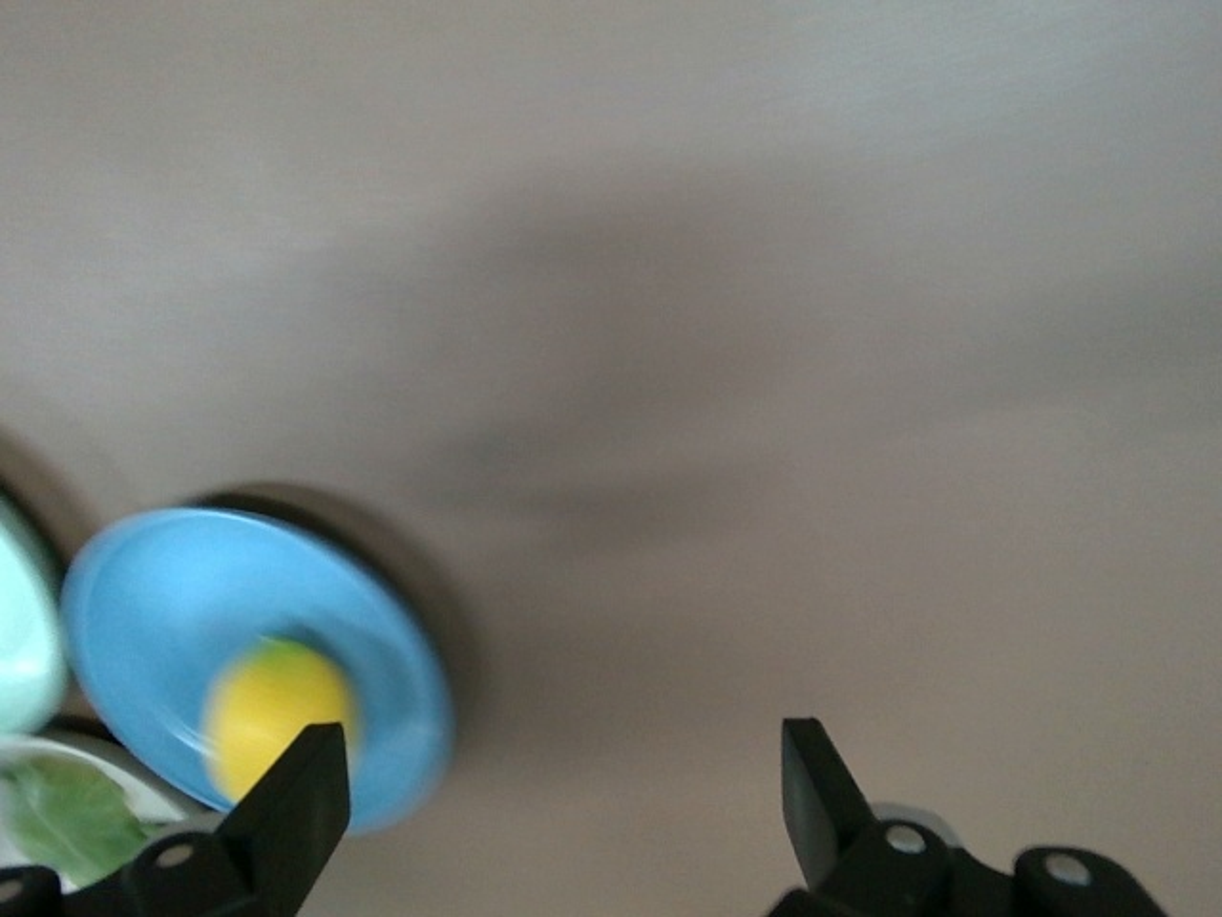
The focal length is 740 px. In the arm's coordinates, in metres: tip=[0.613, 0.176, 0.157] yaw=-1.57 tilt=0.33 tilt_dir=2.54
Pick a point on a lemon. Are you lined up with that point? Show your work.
Lemon: at (281, 688)
Going straight down, the gripper lands at: (660, 460)
Gap right in the picture ≈ -0.171 m
Gap up in the picture ≈ -0.111 m
Picture right, in the arm's axes = (cos(yaw), sin(yaw)) = (cos(-1.57), sin(-1.57)) = (0.001, -1.000)
Picture up, in the arm's axes = (-sin(yaw), cos(yaw)) = (1.000, 0.001)
Move = gap right · picture right + gap up · picture up = -0.171 · (0.001, -1.000) + (-0.111) · (1.000, 0.001) = (-0.111, 0.171) m
Target = tip + move = (0.613, 0.176) + (-0.111, 0.171) = (0.502, 0.347) m
Distance to move = √((-0.111)² + 0.171²) = 0.204 m
Lined up (within 0.02 m)? 0.204 ≥ 0.02, so no
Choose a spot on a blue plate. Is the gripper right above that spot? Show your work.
Blue plate: at (176, 591)
Going straight down, the gripper lands at: (660, 460)
Gap right in the picture ≈ -0.247 m
Gap up in the picture ≈ -0.086 m
Picture right, in the arm's axes = (cos(yaw), sin(yaw)) = (cos(-1.57), sin(-1.57)) = (0.001, -1.000)
Picture up, in the arm's axes = (-sin(yaw), cos(yaw)) = (1.000, 0.001)
Move = gap right · picture right + gap up · picture up = -0.247 · (0.001, -1.000) + (-0.086) · (1.000, 0.001) = (-0.086, 0.247) m
Target = tip + move = (0.613, 0.176) + (-0.086, 0.247) = (0.527, 0.423) m
Distance to move = √((-0.086)² + 0.247²) = 0.262 m
Lined up (within 0.02 m)? 0.262 ≥ 0.02, so no
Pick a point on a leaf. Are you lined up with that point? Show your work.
Leaf: at (69, 820)
Going straight down, the gripper lands at: (660, 460)
Gap right in the picture ≈ -0.347 m
Gap up in the picture ≈ -0.245 m
Picture right, in the arm's axes = (cos(yaw), sin(yaw)) = (cos(-1.57), sin(-1.57)) = (0.001, -1.000)
Picture up, in the arm's axes = (-sin(yaw), cos(yaw)) = (1.000, 0.001)
Move = gap right · picture right + gap up · picture up = -0.347 · (0.001, -1.000) + (-0.245) · (1.000, 0.001) = (-0.245, 0.347) m
Target = tip + move = (0.613, 0.176) + (-0.245, 0.347) = (0.368, 0.523) m
Distance to move = √((-0.245)² + 0.347²) = 0.425 m
Lined up (within 0.02 m)? 0.425 ≥ 0.02, so no
